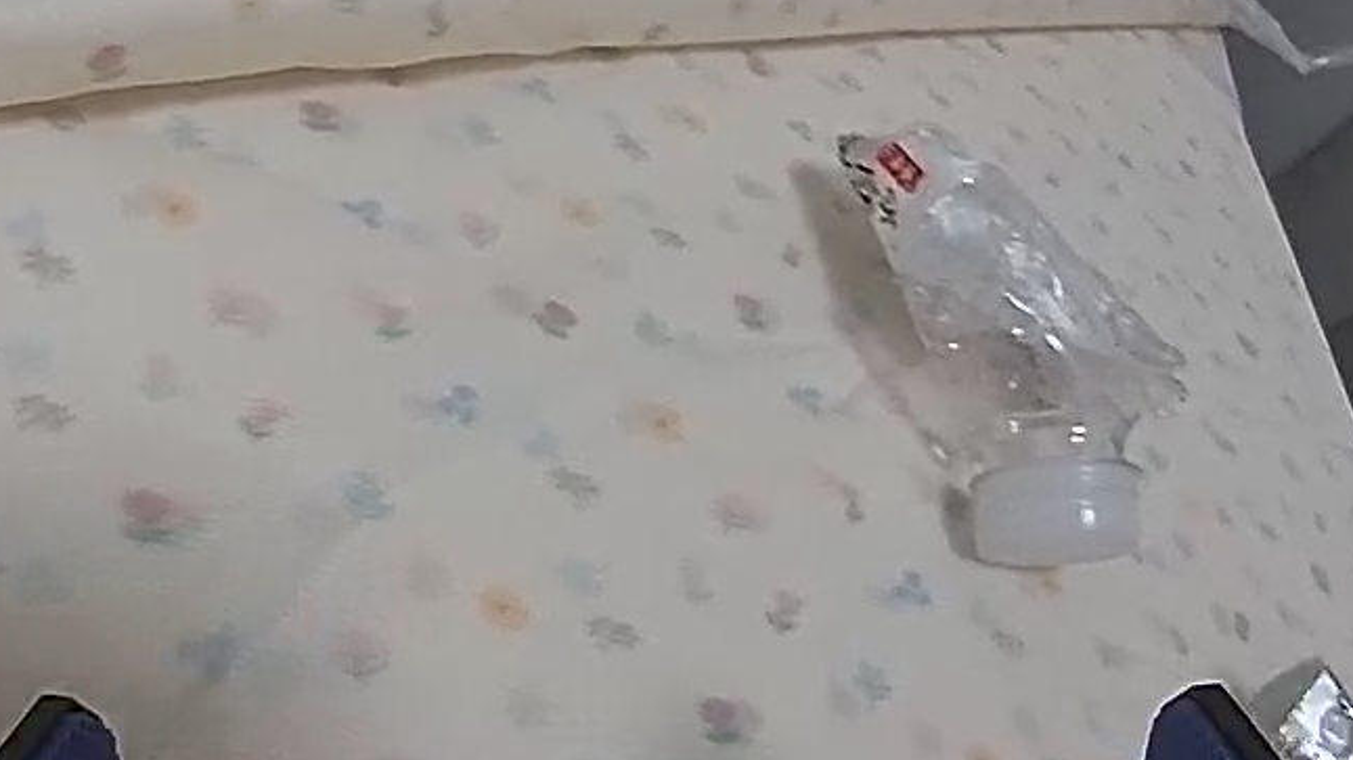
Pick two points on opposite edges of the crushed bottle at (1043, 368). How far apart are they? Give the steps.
Actual size ≈ 8.2 cm
Edges: (978, 159), (1104, 560)
Apparent size = √((1104 - 978)² + (560 - 159)²) = 420 px
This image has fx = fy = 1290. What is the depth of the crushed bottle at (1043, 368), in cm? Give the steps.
Depth = focal length · actual size / apparent size = 1290 · 8.2 / 420 = 25.2 cm
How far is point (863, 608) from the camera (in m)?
0.217
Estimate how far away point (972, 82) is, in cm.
36.9
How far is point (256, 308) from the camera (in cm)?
19.1
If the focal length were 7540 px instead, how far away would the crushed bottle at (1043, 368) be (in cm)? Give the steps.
Depth = focal length · actual size / apparent size = 7540 · 8.2 / 420 = 147.2 cm
